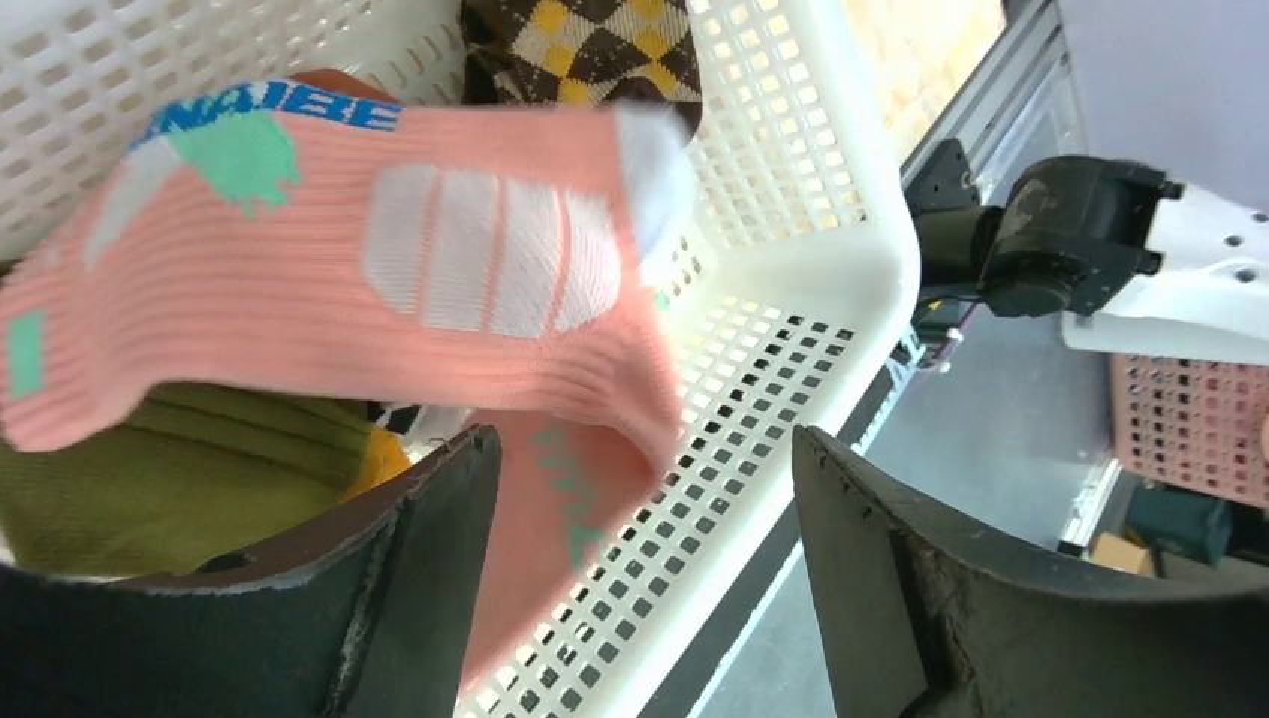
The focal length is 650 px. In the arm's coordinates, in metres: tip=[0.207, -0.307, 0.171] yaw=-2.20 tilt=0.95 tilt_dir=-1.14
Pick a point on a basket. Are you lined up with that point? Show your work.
Basket: pixel (790, 287)
Going straight down, the gripper lands at: (622, 436)
Error right in the picture ≈ 0.172 m
Error up in the picture ≈ 0.041 m
Picture right, in the arm's axes = (cos(yaw), sin(yaw)) = (cos(-2.20), sin(-2.20)) = (-0.589, -0.808)
Picture up, in the arm's axes = (-sin(yaw), cos(yaw)) = (0.808, -0.589)
Move = error right × picture right + error up × picture up = 0.172 × (-0.589, -0.808) + 0.041 × (0.808, -0.589) = (-0.068, -0.163) m
Target = tip + move = (0.207, -0.307) + (-0.068, -0.163) = (0.139, -0.470) m
Length of the move = √((-0.068)² + (-0.163)²) = 0.177 m
Lined up (within 0.02 m)? 0.177 ≥ 0.02, so no
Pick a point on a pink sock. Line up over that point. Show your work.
Pink sock: pixel (328, 246)
Going straight down, the gripper lands at: (622, 436)
Error right in the picture ≈ -0.060 m
Error up in the picture ≈ 0.044 m
Picture right, in the arm's axes = (cos(yaw), sin(yaw)) = (cos(-2.20), sin(-2.20)) = (-0.589, -0.808)
Picture up, in the arm's axes = (-sin(yaw), cos(yaw)) = (0.808, -0.589)
Move = error right × picture right + error up × picture up = -0.060 × (-0.589, -0.808) + 0.044 × (0.808, -0.589) = (0.071, 0.023) m
Target = tip + move = (0.207, -0.307) + (0.071, 0.023) = (0.278, -0.284) m
Length of the move = √(0.071² + 0.023²) = 0.075 m
Lined up before moving (within 0.02 m)? 0.075 ≥ 0.02, so no
